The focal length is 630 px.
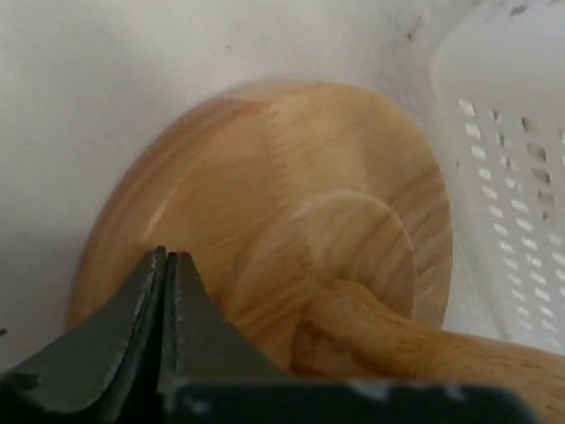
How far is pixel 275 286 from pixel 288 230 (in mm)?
16

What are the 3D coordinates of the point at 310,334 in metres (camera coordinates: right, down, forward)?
(0.008, 0.036, 0.189)

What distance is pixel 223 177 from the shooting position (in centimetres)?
16.6

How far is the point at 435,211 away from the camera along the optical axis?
0.234 meters

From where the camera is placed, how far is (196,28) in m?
0.176

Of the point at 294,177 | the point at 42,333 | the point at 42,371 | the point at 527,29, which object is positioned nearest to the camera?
the point at 42,371

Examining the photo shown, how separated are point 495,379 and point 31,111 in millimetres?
125

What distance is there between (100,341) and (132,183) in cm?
8.4

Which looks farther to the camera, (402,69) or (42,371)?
(402,69)

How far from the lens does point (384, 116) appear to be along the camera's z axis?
203 millimetres

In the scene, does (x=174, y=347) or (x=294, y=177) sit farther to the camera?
(x=294, y=177)

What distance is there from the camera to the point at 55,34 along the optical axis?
5.79 inches

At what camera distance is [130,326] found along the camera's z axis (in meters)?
0.094

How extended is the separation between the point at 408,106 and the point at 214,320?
6.77 inches

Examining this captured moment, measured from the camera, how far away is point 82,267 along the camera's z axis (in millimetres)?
164

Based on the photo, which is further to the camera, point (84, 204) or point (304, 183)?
point (304, 183)

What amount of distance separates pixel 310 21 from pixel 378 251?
7.7cm

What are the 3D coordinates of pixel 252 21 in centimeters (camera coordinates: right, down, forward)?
(-0.9, -5.7, 18.9)

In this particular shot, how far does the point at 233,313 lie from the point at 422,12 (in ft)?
0.465

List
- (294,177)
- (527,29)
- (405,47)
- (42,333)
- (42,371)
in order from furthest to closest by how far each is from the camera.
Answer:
(405,47) → (527,29) → (294,177) → (42,333) → (42,371)

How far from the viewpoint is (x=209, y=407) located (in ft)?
0.106

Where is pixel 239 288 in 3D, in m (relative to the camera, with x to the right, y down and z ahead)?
(-0.012, 0.021, 0.173)

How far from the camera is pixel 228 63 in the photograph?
0.186m
